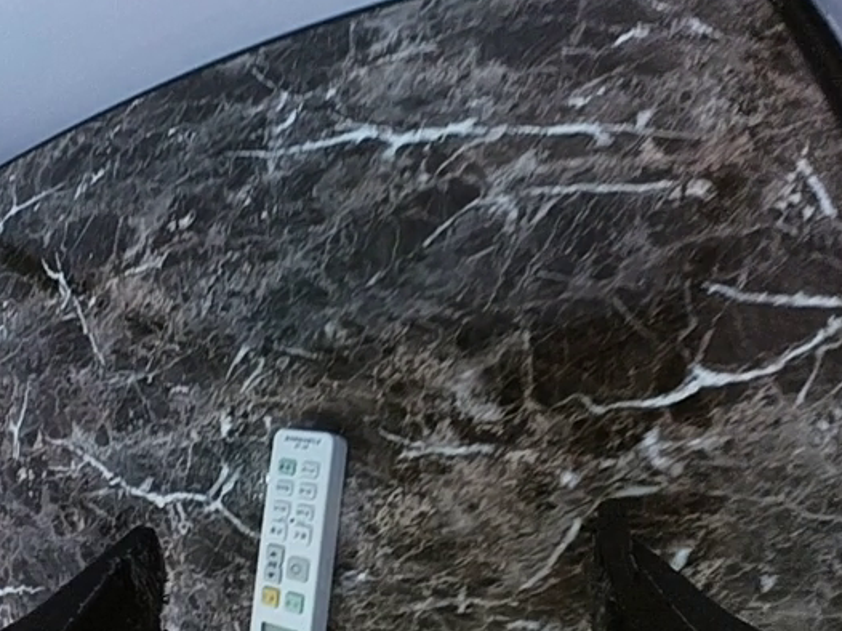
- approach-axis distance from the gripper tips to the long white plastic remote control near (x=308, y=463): 5 inches
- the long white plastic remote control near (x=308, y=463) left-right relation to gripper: Left
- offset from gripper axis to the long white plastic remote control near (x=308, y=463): Left 1 inch, down 4 inches
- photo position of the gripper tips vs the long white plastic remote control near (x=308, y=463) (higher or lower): Lower
